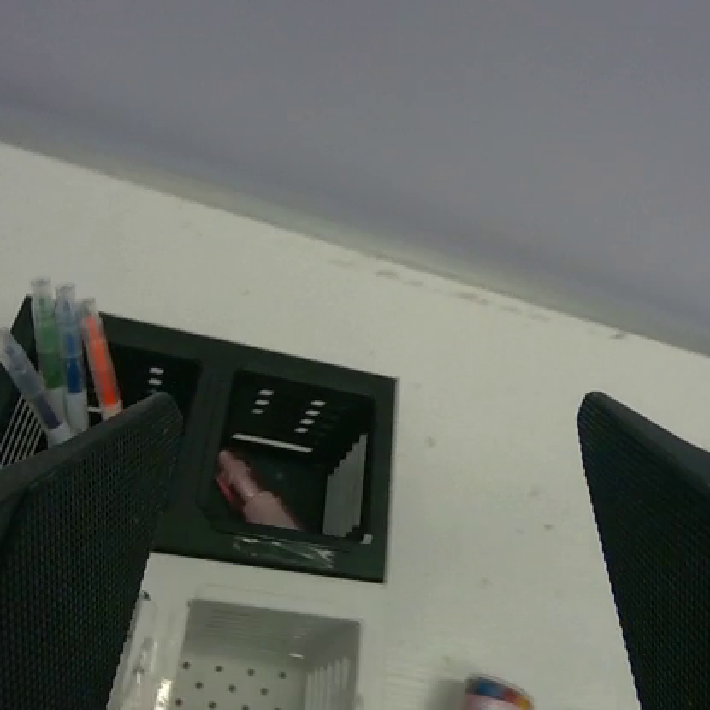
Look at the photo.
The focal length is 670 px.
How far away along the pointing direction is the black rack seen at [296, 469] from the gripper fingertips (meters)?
~0.132 m
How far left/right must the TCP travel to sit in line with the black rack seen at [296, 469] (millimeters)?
59 mm to the left
